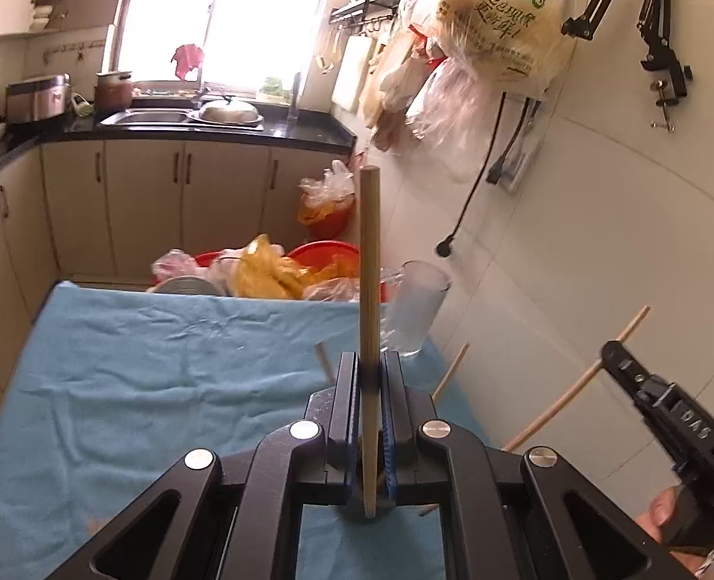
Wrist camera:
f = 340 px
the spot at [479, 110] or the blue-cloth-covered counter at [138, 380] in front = The blue-cloth-covered counter at [138, 380]
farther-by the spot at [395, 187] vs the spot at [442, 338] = 232 millimetres
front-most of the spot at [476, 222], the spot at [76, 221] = The spot at [476, 222]
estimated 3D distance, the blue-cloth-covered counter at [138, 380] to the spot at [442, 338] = 636 millimetres
